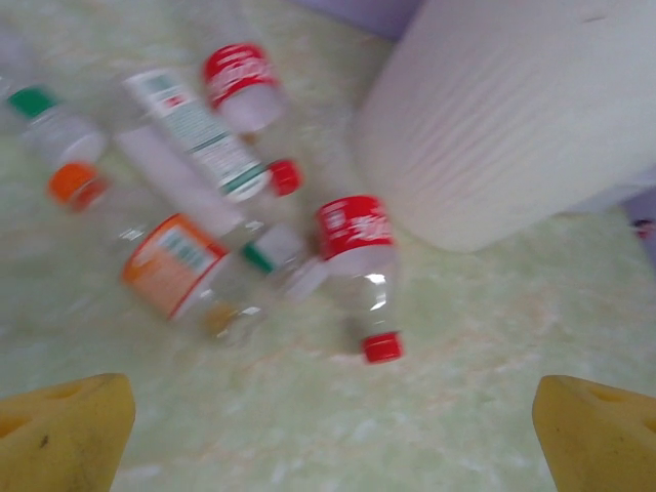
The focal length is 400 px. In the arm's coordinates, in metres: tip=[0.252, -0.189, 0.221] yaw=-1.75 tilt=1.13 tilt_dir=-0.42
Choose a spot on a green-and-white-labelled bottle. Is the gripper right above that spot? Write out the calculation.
Green-and-white-labelled bottle: pixel (200, 138)
Where the gripper would land: (183, 444)
Gap right in the image: about -0.037 m (measured parallel to the ground, though from here the point appears right of the landing spot)
Gap up in the image: about 0.189 m
Image right, in the arm's axes = (cos(yaw), sin(yaw)) = (cos(-1.75), sin(-1.75)) = (-0.178, -0.984)
Image up, in the arm's axes = (-sin(yaw), cos(yaw)) = (0.984, -0.178)
Move = gap right * image right + gap up * image up = -0.037 * (-0.178, -0.984) + 0.189 * (0.984, -0.178) = (0.193, 0.003) m
Goal = tip + move = (0.252, -0.189) + (0.193, 0.003) = (0.445, -0.186) m
Length of the move = sqrt(0.193^2 + 0.003^2) = 0.193 m
Lined up (within 0.02 m)? 0.193 >= 0.02, so no
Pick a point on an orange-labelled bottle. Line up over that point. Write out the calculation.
Orange-labelled bottle: pixel (174, 264)
Where the gripper would land: (183, 444)
Gap right in the image: about -0.033 m
Gap up in the image: about 0.089 m
Image right, in the arm's axes = (cos(yaw), sin(yaw)) = (cos(-1.75), sin(-1.75)) = (-0.178, -0.984)
Image up, in the arm's axes = (-sin(yaw), cos(yaw)) = (0.984, -0.178)
Move = gap right * image right + gap up * image up = -0.033 * (-0.178, -0.984) + 0.089 * (0.984, -0.178) = (0.093, 0.017) m
Goal = tip + move = (0.252, -0.189) + (0.093, 0.017) = (0.345, -0.172) m
Length of the move = sqrt(0.093^2 + 0.017^2) = 0.095 m
Lined up before moving (within 0.02 m)? 0.095 >= 0.02, so no
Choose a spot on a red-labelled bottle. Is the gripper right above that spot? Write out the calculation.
Red-labelled bottle: pixel (357, 269)
Where the gripper would land: (183, 444)
Gap right in the image: about 0.096 m
Gap up in the image: about 0.124 m
Image right, in the arm's axes = (cos(yaw), sin(yaw)) = (cos(-1.75), sin(-1.75)) = (-0.178, -0.984)
Image up, in the arm's axes = (-sin(yaw), cos(yaw)) = (0.984, -0.178)
Move = gap right * image right + gap up * image up = 0.096 * (-0.178, -0.984) + 0.124 * (0.984, -0.178) = (0.105, -0.117) m
Goal = tip + move = (0.252, -0.189) + (0.105, -0.117) = (0.357, -0.306) m
Length of the move = sqrt(0.105^2 + (-0.117)^2) = 0.157 m
Lined up (within 0.02 m)? 0.157 >= 0.02, so no
